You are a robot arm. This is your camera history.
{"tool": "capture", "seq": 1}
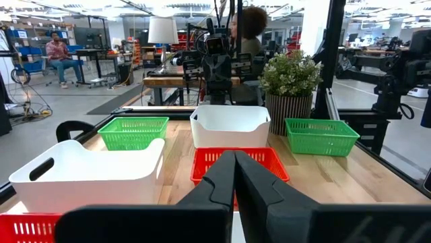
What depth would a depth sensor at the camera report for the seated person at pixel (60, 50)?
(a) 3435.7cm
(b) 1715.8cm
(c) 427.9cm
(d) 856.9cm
c
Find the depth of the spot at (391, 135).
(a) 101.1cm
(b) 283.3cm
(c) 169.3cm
b
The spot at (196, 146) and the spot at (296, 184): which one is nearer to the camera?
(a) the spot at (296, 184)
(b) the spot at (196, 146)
a
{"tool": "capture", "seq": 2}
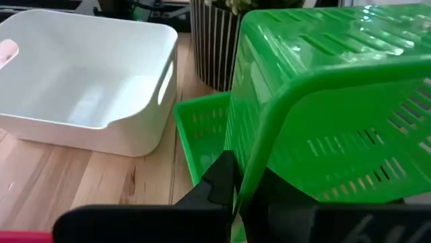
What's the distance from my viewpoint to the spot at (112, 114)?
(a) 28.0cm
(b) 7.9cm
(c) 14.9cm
a
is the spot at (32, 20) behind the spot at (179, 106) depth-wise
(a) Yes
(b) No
a
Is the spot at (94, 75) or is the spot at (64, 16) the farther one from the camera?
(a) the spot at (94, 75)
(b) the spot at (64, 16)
a
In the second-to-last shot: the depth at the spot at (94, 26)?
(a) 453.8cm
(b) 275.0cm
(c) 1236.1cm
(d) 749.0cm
a
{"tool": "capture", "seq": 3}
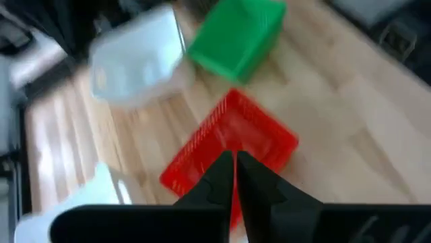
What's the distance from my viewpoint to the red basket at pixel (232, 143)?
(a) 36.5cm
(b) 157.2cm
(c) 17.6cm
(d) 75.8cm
a
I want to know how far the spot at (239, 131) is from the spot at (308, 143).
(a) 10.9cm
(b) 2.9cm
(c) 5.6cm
a
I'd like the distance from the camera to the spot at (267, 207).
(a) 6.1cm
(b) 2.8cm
a
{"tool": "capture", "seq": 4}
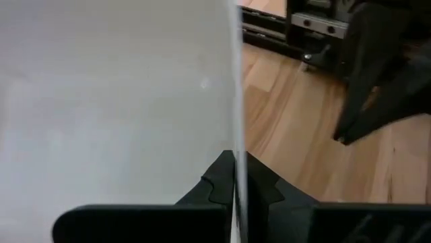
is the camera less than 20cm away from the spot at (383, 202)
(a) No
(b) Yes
a
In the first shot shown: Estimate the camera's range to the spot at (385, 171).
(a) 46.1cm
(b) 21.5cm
a
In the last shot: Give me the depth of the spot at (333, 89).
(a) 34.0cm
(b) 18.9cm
a
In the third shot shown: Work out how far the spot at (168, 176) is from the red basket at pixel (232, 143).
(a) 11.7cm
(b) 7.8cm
a
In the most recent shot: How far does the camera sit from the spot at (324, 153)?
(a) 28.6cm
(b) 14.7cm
a
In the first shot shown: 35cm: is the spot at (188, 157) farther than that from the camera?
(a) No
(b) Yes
b
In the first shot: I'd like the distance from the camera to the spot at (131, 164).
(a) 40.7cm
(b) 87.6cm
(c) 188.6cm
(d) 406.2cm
a
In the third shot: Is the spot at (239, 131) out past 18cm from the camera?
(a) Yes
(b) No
a
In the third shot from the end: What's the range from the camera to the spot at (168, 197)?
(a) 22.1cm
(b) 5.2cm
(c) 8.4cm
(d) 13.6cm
a
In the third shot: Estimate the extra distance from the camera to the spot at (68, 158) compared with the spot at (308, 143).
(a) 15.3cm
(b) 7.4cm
a
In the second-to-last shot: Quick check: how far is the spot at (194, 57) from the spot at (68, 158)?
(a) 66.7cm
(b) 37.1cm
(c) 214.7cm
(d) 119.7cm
b
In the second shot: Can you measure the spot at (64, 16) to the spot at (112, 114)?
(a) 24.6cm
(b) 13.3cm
b
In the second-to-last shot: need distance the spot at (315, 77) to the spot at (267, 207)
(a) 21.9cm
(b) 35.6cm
b
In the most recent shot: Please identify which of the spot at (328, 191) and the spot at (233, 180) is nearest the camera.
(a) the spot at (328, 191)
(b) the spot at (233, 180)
b
